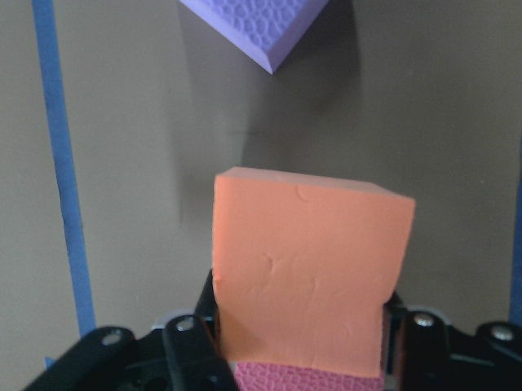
Q1. you're the gripper. is the orange block at (308, 250) less than 0.1 metres from your fingertips?
A1. Yes

